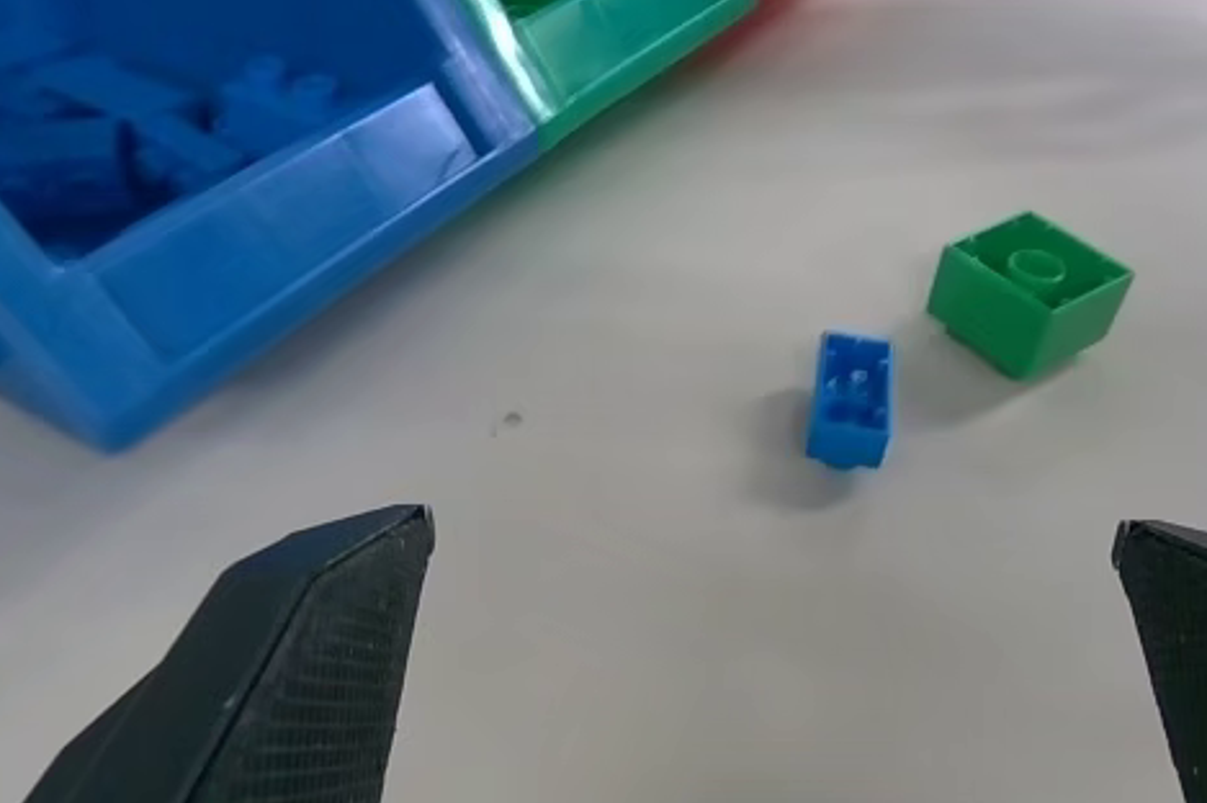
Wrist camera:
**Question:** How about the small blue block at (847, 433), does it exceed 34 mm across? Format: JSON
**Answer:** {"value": false}

